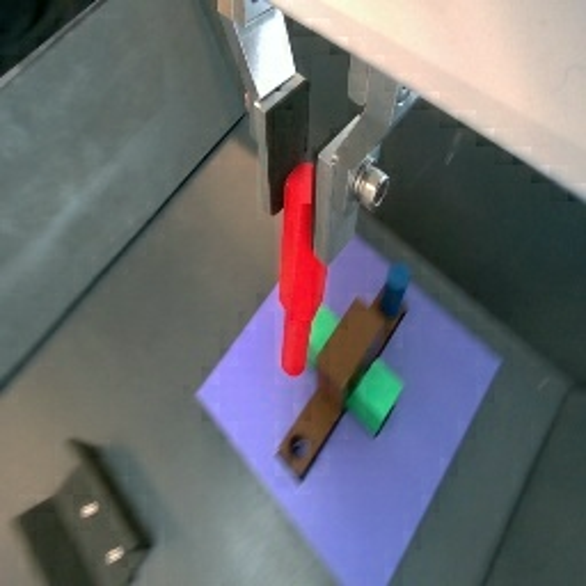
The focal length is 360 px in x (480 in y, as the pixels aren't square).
the spot at <145, 168> camera depth:
528 millimeters
distance from camera to the spot at <268, 92>:
129 millimeters
distance camera to the spot at <236, 246>:
512 millimeters
the spot at <433, 408> compared to the spot at <145, 408>, nearer:
the spot at <433, 408>
the spot at <431, 255> depth:
472 millimeters
